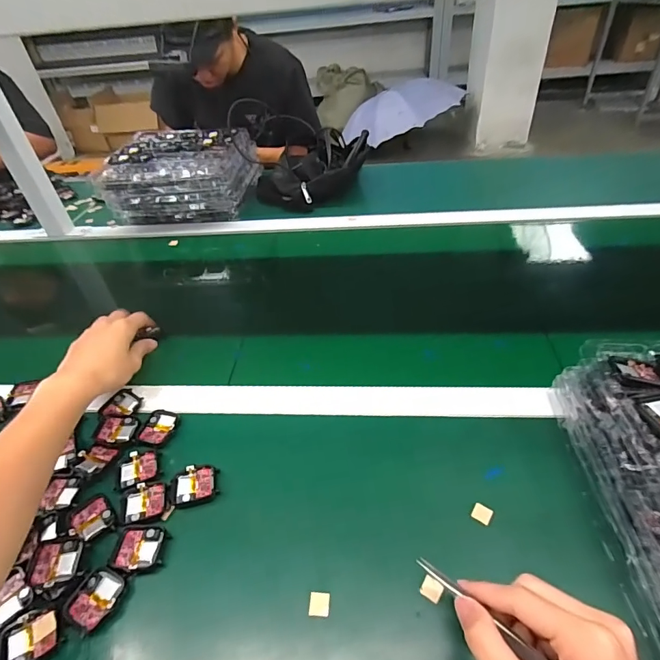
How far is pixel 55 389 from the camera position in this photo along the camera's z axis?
1.356ft

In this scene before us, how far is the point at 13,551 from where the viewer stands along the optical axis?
305mm

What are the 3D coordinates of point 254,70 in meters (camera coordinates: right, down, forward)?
(-0.207, -0.714, 1.130)

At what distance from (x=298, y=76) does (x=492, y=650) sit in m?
1.285

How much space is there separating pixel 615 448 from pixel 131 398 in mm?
510

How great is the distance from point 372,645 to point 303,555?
0.085m

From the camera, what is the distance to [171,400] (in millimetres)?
497

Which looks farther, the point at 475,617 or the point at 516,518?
the point at 516,518

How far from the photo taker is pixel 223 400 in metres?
0.496

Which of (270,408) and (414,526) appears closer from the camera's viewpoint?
(414,526)

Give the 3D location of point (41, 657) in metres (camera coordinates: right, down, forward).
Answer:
(-0.224, 0.255, 0.320)

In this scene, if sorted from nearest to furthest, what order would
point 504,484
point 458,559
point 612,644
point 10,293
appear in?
point 612,644
point 458,559
point 504,484
point 10,293

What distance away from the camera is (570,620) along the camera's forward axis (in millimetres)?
244

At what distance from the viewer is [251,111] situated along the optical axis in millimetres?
1205

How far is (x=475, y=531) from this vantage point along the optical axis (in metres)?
0.364

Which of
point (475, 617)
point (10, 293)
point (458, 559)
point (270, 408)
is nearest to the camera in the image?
point (475, 617)

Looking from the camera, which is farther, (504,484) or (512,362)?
(512,362)

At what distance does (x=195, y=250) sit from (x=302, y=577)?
0.733m

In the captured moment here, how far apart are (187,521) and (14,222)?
89.5 centimetres

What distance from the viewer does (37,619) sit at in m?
0.335

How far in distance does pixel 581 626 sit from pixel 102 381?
1.569 feet

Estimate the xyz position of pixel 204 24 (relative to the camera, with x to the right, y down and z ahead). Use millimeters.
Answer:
(-269, -656, 884)

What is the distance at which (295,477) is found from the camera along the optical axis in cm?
41.2
